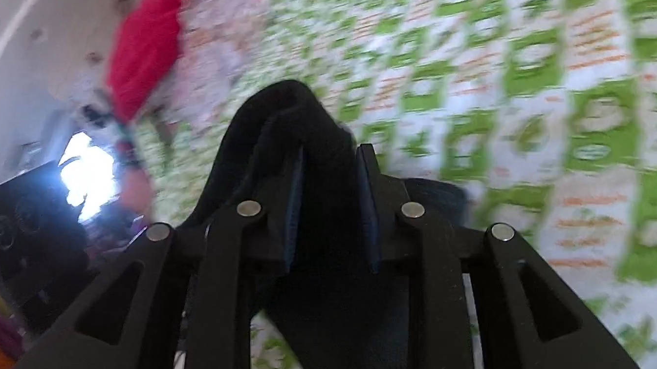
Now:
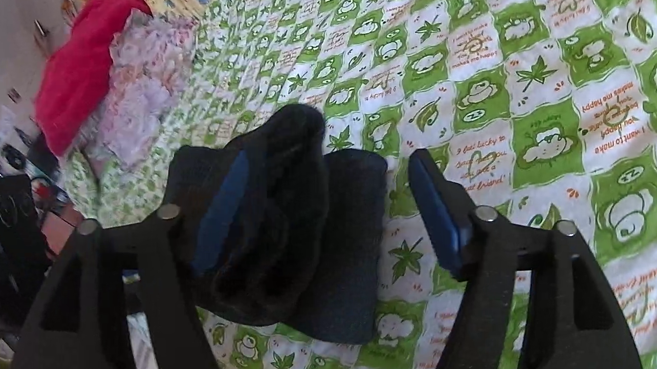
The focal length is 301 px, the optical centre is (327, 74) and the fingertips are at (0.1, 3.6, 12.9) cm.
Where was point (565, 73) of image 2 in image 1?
out of view
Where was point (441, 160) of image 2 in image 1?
[540, 209]
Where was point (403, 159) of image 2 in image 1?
[490, 190]
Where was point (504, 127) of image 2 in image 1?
[627, 181]
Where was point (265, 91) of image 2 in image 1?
[338, 65]
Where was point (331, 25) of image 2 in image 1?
out of view
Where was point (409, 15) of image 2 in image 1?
out of view
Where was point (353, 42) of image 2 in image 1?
[441, 13]
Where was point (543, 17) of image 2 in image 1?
out of view
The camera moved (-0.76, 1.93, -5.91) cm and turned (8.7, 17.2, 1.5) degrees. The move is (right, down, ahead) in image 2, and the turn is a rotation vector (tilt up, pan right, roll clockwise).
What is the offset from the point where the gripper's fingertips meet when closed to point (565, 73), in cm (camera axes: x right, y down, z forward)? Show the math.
In image 1: out of view, so can't triangulate
Estimated depth ≈ 13.1 cm
Right of the camera ≈ 13.6 cm
Down from the camera ≈ 0.0 cm
Offset = (right, down, depth) − fingertips = (13.6, 0.0, 13.1) − (0.1, 3.6, 12.9) = (13.5, -3.6, 0.2) cm
Between the fingers? no
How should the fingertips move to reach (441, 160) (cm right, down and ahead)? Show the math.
In image 1: (540, 209)
Lens distortion: too large to triangulate
Estimated depth ≈ 16.6 cm
Right of the camera ≈ 6.9 cm
Down from the camera ≈ 5.2 cm
Offset = (right, down, depth) − fingertips = (6.9, 5.2, 16.6) − (0.1, 3.6, 12.9) = (6.8, 1.6, 3.7) cm
Between the fingers? no
